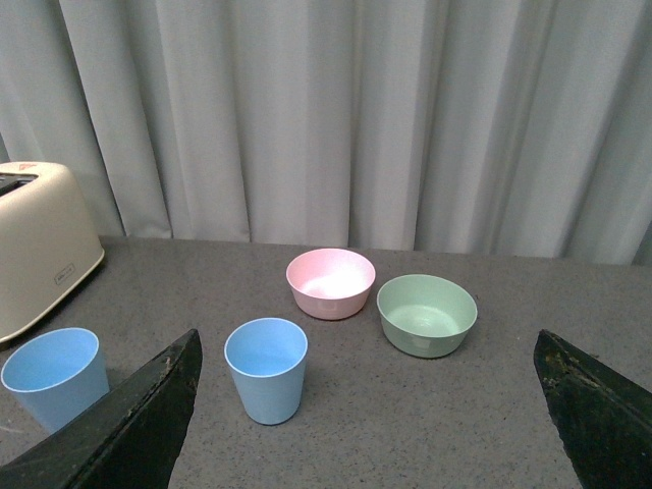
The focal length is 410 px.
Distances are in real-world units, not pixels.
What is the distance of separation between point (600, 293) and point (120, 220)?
78.4 cm

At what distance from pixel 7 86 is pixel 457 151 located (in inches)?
26.35

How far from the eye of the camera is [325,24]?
518 mm

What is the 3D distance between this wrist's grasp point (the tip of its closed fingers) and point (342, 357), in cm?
39.0

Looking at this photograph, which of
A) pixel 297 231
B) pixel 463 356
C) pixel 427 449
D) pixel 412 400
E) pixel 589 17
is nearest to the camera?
pixel 427 449

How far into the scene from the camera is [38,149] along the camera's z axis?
626 millimetres

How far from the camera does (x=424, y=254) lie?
68.3cm

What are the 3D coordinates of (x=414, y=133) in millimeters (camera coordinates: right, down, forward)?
(127, -168, 587)

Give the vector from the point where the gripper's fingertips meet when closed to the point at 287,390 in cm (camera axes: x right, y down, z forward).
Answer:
(-4.3, 10.5, 26.6)

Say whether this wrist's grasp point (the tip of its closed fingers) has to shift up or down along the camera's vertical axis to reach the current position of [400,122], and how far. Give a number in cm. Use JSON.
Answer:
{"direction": "up", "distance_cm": 20.5}

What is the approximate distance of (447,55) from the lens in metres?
0.568

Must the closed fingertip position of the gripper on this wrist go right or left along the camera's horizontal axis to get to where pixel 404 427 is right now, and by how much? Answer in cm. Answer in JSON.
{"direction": "right", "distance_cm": 6.8}

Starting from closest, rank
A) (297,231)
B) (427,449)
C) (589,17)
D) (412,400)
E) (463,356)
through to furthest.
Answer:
(427,449) < (412,400) < (463,356) < (589,17) < (297,231)

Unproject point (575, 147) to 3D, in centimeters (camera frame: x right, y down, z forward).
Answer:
(36.2, -14.9, 58.6)

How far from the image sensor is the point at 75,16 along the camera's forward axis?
509 mm

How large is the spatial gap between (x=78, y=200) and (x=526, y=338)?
63.2 cm

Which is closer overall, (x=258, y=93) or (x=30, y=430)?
(x=30, y=430)

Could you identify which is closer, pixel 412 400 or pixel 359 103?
pixel 412 400

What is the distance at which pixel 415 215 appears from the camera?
26.34 inches

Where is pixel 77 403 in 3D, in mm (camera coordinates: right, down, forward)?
(-230, 143, 371)

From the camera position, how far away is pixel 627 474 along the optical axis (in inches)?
2.87

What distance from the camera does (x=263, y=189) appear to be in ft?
2.184

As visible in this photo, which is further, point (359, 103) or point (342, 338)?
point (359, 103)

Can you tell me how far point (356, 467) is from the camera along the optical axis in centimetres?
35.9

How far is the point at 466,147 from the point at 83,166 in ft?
1.986

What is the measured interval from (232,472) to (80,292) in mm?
381

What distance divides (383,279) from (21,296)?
475 millimetres
